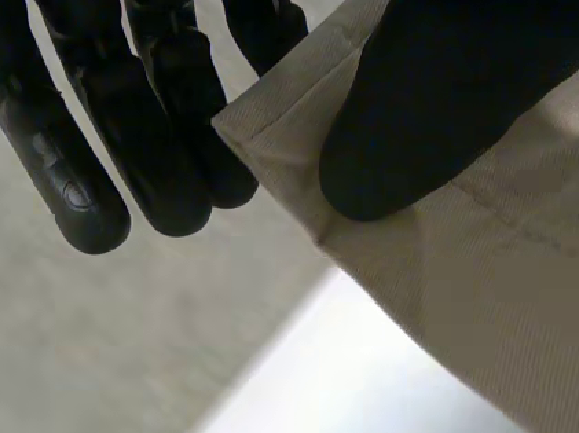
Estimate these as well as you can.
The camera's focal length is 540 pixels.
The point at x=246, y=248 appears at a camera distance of 573 millimeters.
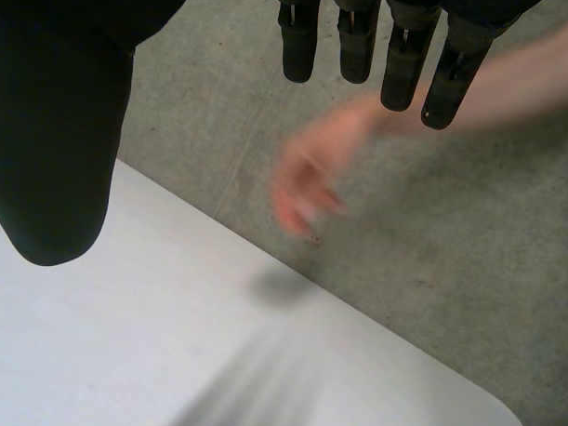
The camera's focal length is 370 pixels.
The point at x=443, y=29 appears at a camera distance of 583 millimeters.
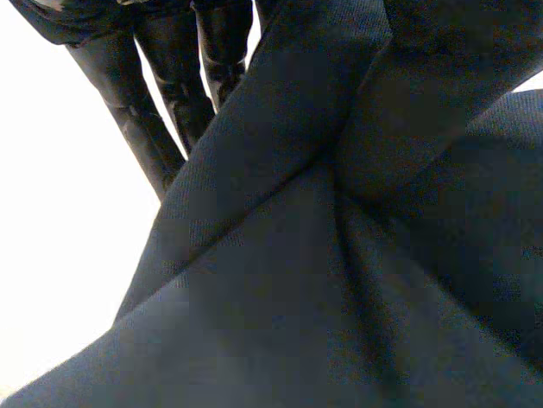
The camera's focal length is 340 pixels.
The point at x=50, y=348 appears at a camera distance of 469 millimeters.
